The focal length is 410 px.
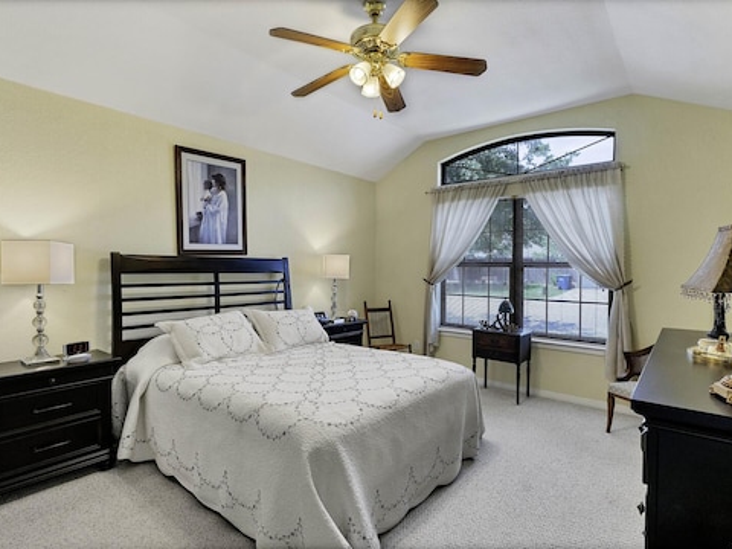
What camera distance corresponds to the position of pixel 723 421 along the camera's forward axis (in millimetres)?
1057

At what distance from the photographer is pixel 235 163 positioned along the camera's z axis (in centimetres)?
396

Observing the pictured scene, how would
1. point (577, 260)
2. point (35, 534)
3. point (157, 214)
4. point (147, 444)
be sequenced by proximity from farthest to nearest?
point (577, 260) > point (157, 214) > point (147, 444) > point (35, 534)

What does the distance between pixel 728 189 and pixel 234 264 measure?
4.23 m

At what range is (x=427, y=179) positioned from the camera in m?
5.16

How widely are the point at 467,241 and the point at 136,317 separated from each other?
3.44 m

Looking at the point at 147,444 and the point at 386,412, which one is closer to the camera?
the point at 386,412

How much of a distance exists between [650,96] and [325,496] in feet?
13.6

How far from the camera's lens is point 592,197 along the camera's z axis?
157 inches

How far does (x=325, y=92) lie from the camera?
3.78m

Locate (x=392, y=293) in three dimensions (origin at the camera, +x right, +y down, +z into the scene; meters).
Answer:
(0.35, 0.25, 5.51)

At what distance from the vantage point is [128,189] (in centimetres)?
326

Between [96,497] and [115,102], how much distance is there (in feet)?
8.99

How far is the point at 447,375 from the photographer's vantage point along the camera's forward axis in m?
2.74

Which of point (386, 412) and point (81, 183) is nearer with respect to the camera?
point (386, 412)

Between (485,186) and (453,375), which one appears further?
(485,186)

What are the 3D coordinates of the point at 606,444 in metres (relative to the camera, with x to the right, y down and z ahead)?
(1.84, 1.30, 3.21)

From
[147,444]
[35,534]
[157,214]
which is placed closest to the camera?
[35,534]

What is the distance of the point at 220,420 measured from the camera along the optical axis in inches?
87.1

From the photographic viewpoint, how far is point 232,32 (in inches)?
112

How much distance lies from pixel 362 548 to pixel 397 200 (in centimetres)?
425

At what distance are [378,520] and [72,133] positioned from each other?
3.27m

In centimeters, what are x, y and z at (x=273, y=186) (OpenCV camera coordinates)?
(-98, -93, 435)
